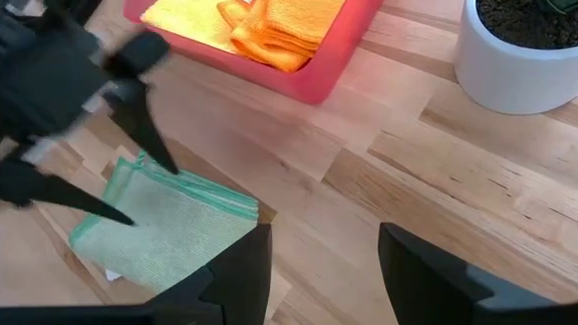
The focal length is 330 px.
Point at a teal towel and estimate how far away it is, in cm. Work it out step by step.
Position in the image: (195, 216)
Edge pixels: (140, 283), (188, 173)
Size in the image = √((188 - 140)² + (283 - 173)²) = 120 px
Real size ≈ 12.1 cm
Depth = focal length · real size / size in the image = 330 · 12.1 / 120 = 33.3 cm
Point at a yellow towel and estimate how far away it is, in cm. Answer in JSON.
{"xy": [190, 18], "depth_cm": 37.0}
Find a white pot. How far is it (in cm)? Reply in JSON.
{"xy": [518, 79], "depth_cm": 21.6}
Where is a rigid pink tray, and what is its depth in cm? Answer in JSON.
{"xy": [306, 85], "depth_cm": 28.3}
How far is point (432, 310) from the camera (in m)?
0.071
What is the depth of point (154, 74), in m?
0.409
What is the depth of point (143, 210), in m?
0.351
